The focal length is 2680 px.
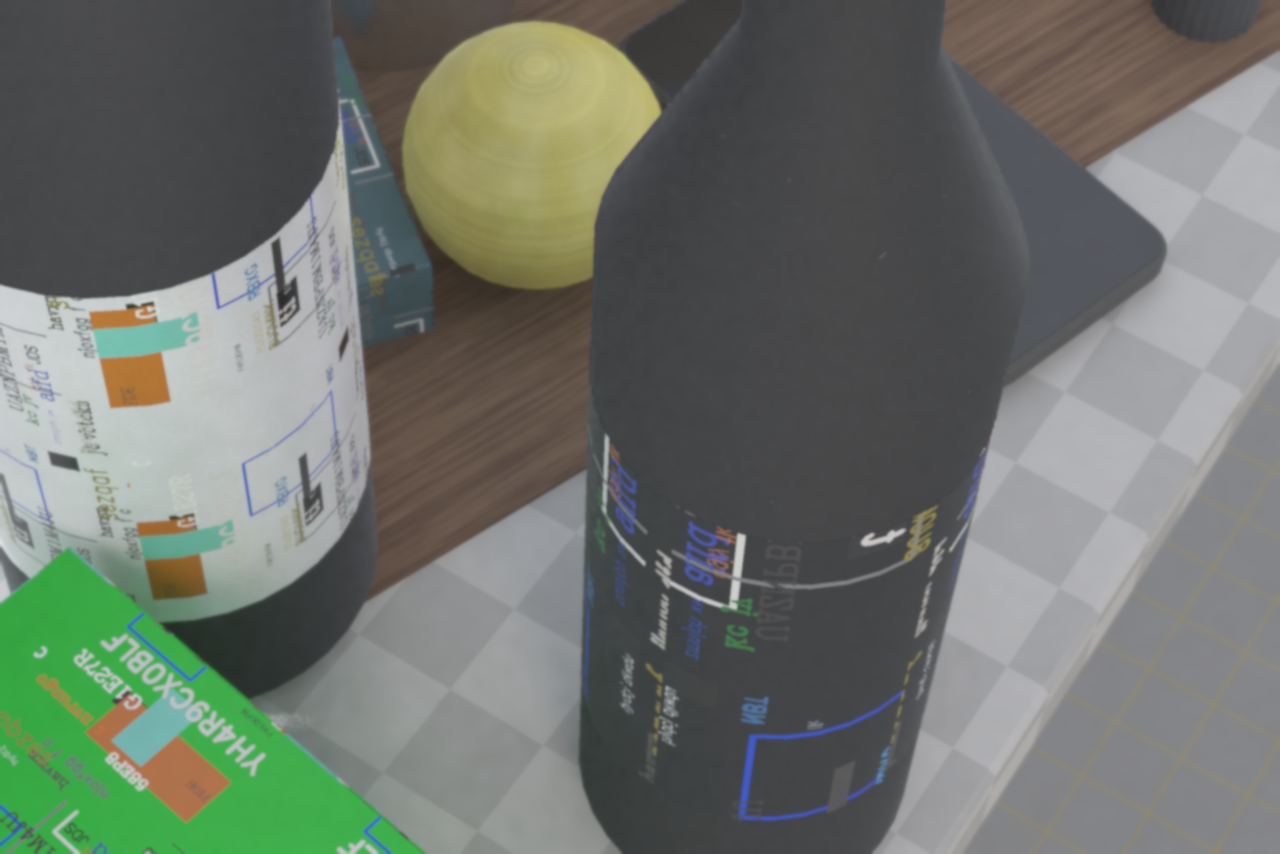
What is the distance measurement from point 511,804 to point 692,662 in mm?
109

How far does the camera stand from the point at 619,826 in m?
0.59

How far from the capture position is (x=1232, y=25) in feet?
2.44

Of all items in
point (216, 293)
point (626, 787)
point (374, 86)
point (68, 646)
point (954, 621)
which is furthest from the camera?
point (374, 86)

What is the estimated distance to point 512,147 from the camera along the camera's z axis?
2.098 feet

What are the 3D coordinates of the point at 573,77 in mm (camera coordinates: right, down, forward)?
(-16, -84, 645)

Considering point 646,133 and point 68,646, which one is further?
point 68,646

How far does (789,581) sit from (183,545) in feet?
0.47

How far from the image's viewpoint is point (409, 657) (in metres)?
0.63

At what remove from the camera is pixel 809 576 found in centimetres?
48.2

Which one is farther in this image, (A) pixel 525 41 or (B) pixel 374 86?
(B) pixel 374 86

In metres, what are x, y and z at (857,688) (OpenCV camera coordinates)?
(0.042, 0.051, 0.522)

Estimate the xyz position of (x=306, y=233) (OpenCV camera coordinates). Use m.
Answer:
(-0.064, -0.037, 0.510)

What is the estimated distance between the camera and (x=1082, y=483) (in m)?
0.66

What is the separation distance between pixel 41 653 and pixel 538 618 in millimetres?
138

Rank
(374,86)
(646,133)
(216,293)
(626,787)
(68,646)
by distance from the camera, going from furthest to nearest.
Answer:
(374,86)
(626,787)
(68,646)
(216,293)
(646,133)

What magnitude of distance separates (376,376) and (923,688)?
0.608 ft

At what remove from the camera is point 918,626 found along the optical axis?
517 mm

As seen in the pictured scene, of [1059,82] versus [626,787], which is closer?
[626,787]

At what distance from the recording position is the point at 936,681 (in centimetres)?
63.0

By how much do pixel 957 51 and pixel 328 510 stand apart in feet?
0.83

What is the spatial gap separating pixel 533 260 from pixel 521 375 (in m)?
0.04

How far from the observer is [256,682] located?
615mm
